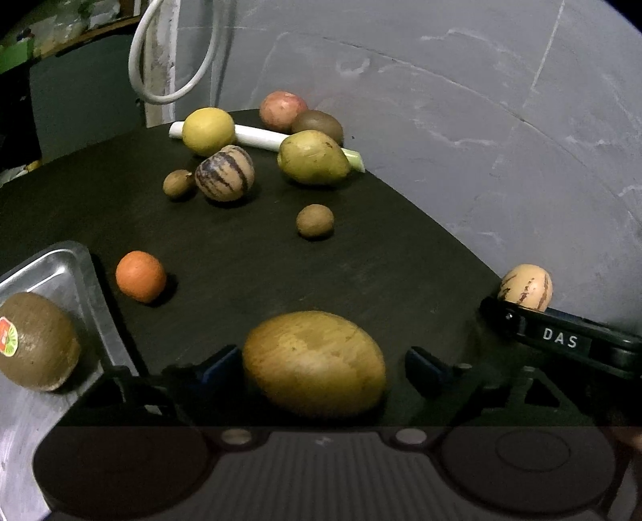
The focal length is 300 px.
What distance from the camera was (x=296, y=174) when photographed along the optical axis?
267mm

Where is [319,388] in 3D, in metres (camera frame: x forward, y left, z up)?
(0.115, 0.002, -0.044)

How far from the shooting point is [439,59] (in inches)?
8.56

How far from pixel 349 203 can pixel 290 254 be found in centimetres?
9.7

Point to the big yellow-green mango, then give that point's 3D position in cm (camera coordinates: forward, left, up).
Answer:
[314,363], at (11.7, 0.4, -3.4)

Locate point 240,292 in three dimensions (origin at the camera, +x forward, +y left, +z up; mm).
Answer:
(193, 56, -9)

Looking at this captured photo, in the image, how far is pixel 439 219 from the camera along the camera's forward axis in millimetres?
304

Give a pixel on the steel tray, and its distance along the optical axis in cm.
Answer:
(76, 265), 15.8 cm

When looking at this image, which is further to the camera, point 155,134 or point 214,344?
point 155,134

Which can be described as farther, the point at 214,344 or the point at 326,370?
the point at 214,344

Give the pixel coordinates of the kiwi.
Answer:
(36, 345)

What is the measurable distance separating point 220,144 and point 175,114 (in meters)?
0.43

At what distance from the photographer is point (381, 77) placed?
274 mm

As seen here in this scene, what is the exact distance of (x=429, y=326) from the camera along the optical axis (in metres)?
0.21

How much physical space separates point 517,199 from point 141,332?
316 mm

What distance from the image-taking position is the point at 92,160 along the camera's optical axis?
25.8 centimetres

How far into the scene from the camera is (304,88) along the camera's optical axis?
36.3 cm

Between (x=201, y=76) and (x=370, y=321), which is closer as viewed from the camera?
(x=370, y=321)

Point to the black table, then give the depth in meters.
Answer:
(241,249), 0.218 meters

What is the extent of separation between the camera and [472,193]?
0.26 metres

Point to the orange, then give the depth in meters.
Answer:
(141,275), 0.150 meters

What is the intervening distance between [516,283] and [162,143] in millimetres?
406
